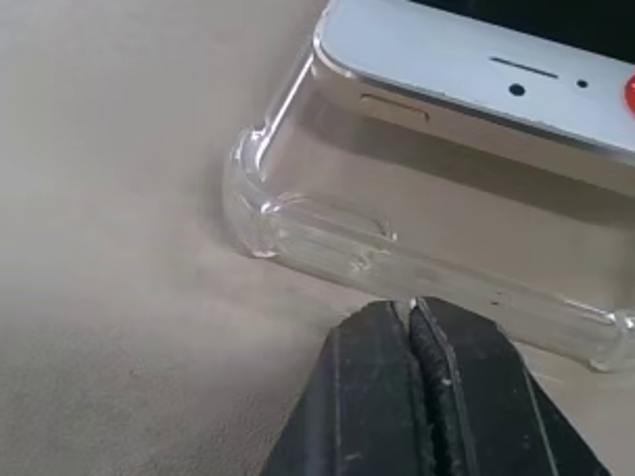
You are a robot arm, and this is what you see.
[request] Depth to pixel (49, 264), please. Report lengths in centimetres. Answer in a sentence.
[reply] The z-distance from the camera to pixel (49, 264) is 10.6 centimeters.
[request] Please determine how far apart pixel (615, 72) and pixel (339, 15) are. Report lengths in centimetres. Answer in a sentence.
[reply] The vector from pixel (615, 72) to pixel (339, 15) has a length of 3.6 centimeters.
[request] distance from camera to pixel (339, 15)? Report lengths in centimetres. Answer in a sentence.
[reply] The image puts pixel (339, 15) at a depth of 10.9 centimeters.
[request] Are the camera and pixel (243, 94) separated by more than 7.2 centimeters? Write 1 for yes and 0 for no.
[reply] 1
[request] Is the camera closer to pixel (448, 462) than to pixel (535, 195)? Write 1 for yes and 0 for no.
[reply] 1
